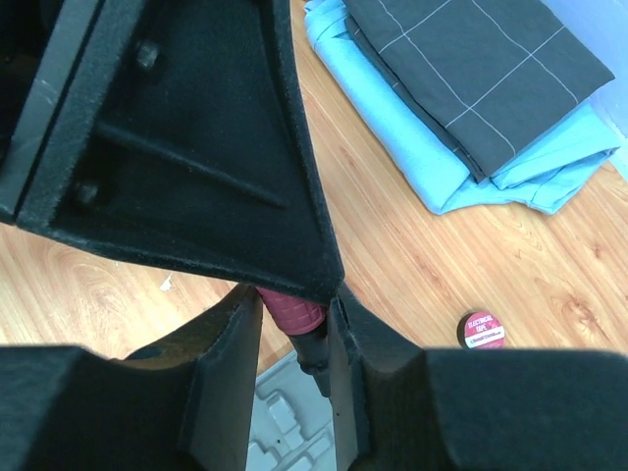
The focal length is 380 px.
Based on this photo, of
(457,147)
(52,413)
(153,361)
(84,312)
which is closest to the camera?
(52,413)

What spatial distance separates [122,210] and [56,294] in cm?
31.7

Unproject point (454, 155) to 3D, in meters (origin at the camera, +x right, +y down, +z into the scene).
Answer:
(0.143, -0.077, 0.378)

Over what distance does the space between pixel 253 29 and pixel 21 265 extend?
36.1 cm

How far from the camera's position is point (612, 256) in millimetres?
411

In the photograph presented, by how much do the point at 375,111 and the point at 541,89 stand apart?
0.549 feet

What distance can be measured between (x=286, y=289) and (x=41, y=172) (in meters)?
0.064

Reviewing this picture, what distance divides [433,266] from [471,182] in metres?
0.095

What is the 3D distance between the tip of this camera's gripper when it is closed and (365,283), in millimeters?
232

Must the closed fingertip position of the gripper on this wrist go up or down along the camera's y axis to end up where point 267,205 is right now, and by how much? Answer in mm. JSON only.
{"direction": "up", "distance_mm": 26}

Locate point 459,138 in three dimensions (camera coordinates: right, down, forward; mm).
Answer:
(142, -90, 364)

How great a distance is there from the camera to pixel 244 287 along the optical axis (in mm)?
125

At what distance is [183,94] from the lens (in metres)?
0.080

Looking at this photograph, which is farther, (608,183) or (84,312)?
(608,183)

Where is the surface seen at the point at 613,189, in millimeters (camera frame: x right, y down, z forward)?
(344, -49, 429)

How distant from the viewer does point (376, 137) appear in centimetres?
40.4

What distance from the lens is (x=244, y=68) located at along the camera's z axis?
83mm

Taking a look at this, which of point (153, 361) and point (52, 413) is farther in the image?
point (153, 361)

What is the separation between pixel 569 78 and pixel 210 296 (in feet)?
1.361

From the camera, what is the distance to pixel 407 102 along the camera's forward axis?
37.9 centimetres

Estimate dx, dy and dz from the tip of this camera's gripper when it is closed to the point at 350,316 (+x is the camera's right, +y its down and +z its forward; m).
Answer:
(0.017, 0.002, -0.050)

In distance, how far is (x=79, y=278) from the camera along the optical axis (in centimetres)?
33.9

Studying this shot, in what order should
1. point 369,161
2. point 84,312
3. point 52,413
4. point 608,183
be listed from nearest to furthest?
point 52,413
point 84,312
point 369,161
point 608,183

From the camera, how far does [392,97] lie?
38.2cm

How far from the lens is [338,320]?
97mm

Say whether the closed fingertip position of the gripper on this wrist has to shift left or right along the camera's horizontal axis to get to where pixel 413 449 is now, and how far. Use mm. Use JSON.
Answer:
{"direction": "right", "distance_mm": 16}

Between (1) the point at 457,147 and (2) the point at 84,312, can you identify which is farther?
(1) the point at 457,147
